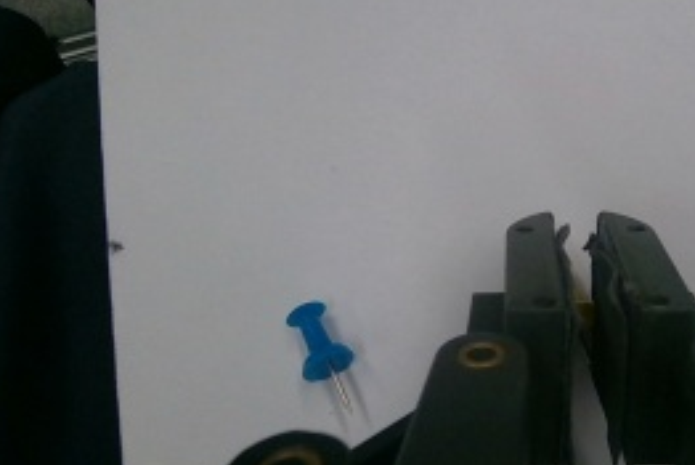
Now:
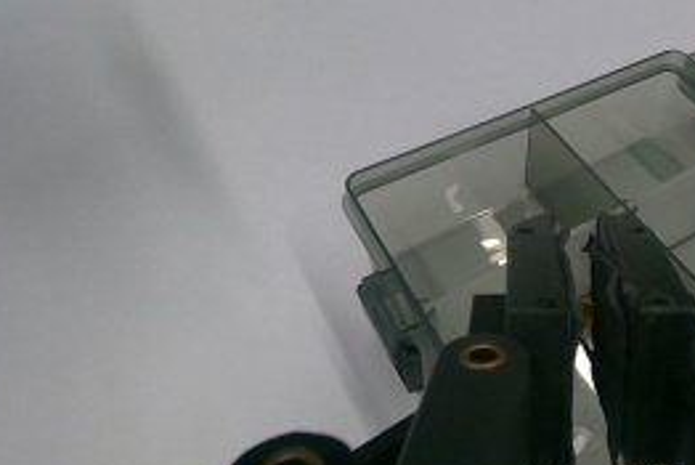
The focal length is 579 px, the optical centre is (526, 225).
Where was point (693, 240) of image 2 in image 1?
out of view
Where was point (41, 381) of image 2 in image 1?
out of view
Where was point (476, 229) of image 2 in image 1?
out of view
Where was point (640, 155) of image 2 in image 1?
out of view
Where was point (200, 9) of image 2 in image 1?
out of view
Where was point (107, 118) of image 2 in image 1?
out of view
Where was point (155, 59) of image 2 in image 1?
out of view
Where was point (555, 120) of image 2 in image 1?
out of view
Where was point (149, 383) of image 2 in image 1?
out of view
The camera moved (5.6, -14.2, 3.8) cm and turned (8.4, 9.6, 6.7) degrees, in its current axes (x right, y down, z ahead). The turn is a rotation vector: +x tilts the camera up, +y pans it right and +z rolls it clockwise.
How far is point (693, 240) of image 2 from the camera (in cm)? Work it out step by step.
Same point in image 1: out of view, so can't triangulate
Estimated depth ≈ 20.7 cm
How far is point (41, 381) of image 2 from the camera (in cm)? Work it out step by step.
Same point in image 1: out of view, so can't triangulate
Estimated depth ≈ 16.6 cm
